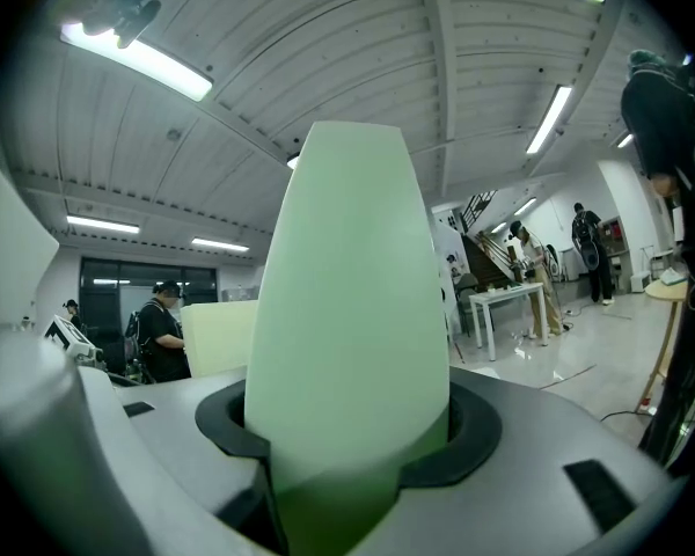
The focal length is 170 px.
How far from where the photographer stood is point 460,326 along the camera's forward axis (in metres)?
2.925

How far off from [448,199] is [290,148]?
3.201m

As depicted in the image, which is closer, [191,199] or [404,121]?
[404,121]

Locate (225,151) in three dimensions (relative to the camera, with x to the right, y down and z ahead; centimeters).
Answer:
(-141.6, -145.4, 149.7)

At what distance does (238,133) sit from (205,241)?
94.25 inches

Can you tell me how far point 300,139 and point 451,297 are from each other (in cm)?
342.7

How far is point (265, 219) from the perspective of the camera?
328.9cm

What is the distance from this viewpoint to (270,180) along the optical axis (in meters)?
2.219

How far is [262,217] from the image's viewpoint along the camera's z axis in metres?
3.168

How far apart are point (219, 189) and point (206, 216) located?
0.862 metres

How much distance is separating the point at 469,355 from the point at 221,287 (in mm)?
5763

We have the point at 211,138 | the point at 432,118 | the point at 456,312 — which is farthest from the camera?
the point at 456,312

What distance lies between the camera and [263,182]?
7.313 feet

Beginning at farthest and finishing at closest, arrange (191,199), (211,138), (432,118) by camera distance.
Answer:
1. (191,199)
2. (432,118)
3. (211,138)

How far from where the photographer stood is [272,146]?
1576mm

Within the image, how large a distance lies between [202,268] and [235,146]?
4.186 metres

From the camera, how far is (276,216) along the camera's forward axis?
323.9cm

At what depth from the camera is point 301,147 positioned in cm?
178.4

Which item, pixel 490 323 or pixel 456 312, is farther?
pixel 456 312

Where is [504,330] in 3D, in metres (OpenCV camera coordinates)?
(2.612, 0.900, 2.287)

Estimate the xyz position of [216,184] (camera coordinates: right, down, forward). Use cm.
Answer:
(-187.3, -131.3, 195.8)

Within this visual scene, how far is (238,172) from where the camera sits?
1.885m

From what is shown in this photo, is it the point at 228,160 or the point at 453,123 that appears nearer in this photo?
the point at 453,123
